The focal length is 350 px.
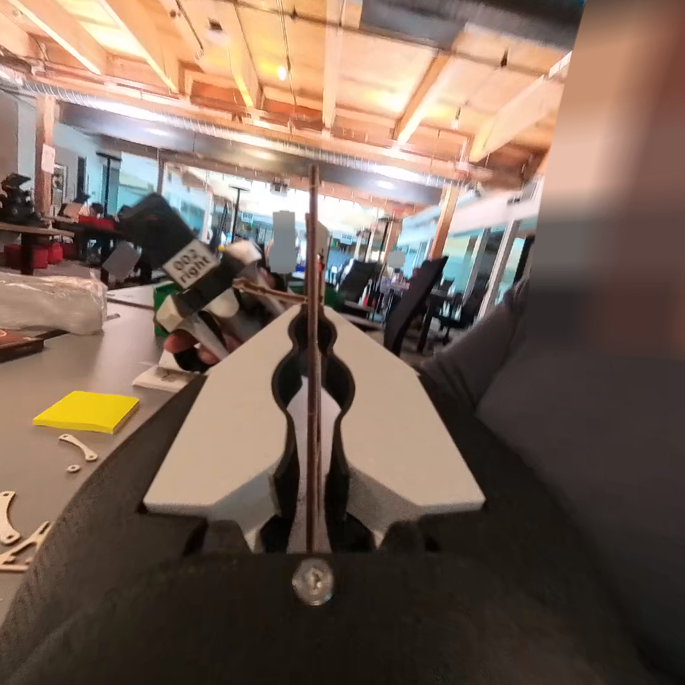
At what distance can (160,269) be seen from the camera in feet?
0.979

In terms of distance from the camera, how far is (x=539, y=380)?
13.38 inches

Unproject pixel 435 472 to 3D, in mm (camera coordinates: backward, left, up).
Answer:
(-72, -18, -26)

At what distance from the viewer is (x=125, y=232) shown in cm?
27.5

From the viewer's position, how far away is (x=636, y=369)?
27.6 centimetres

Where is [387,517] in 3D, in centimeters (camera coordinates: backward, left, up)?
(-6.9, -0.8, -3.4)

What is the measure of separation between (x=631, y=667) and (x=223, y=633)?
2.11 inches

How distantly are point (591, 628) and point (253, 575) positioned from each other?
48 mm

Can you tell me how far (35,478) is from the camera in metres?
0.271

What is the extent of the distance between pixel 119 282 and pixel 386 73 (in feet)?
14.790

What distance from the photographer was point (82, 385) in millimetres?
434

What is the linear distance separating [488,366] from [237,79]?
5.772m

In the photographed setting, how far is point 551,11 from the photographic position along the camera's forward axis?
88.52 inches

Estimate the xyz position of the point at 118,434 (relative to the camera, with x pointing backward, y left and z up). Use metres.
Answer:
(-0.354, 0.241, -0.099)

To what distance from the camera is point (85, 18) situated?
4551mm

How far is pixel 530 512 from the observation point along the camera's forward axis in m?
0.066

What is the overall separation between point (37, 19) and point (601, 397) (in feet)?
22.304
